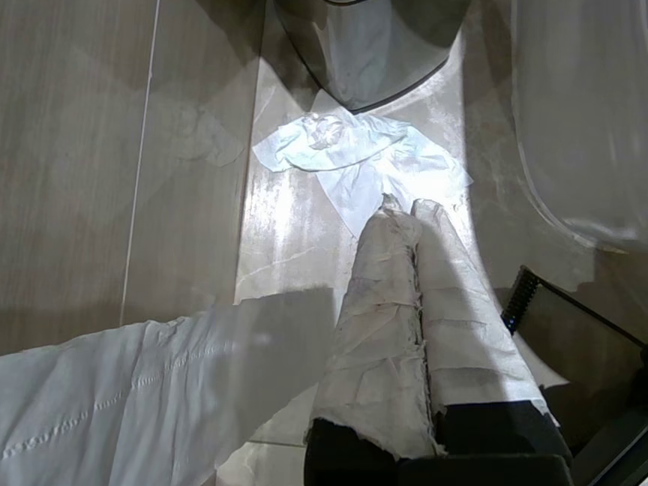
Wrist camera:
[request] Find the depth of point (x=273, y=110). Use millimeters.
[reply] 654 mm.
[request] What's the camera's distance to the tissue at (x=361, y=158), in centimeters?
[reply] 63.1 cm.
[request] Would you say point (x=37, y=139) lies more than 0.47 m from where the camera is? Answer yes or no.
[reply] No.
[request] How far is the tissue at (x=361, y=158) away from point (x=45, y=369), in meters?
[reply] 0.547 m.
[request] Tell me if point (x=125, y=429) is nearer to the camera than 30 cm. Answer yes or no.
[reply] Yes.
